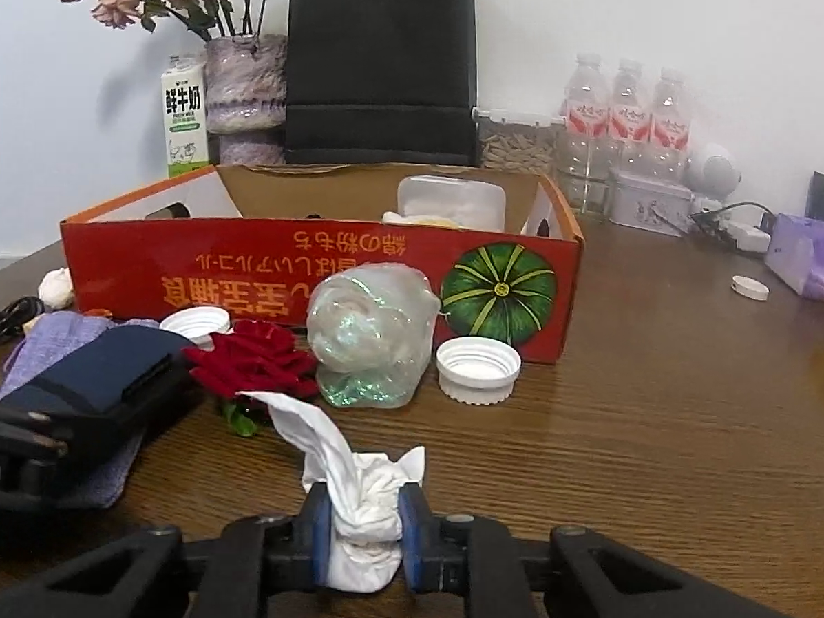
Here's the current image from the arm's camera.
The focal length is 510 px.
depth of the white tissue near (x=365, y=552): 0.129 m
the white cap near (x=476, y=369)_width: 0.039 m
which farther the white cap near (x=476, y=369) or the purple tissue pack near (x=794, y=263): The purple tissue pack
